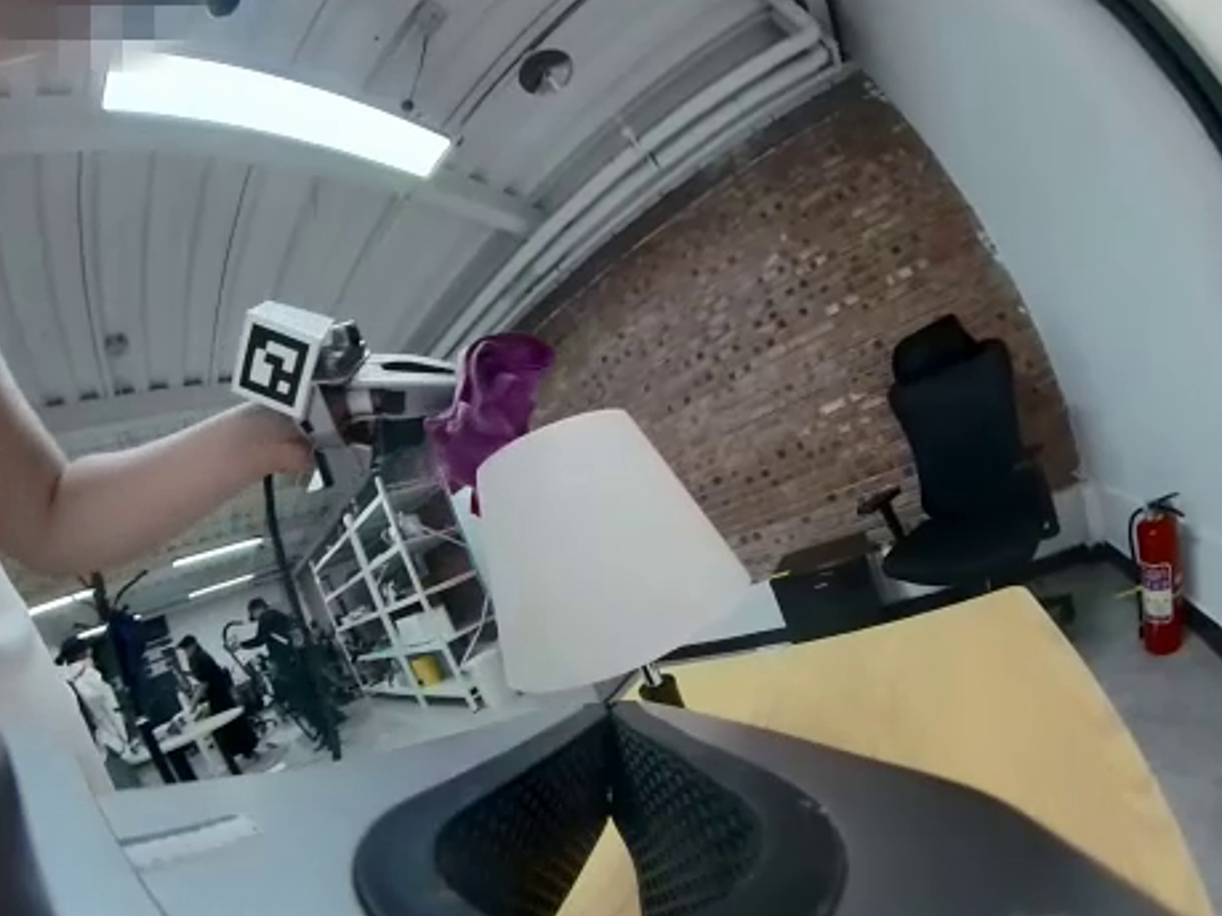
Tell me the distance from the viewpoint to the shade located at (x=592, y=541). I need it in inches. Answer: Roughly 10.0 in.
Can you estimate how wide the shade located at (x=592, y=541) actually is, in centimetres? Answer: Somewhere near 16.1 cm.
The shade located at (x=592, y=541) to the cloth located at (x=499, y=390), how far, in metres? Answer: It's about 0.155 m.
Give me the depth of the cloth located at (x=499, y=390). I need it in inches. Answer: The depth is 12.4 in.
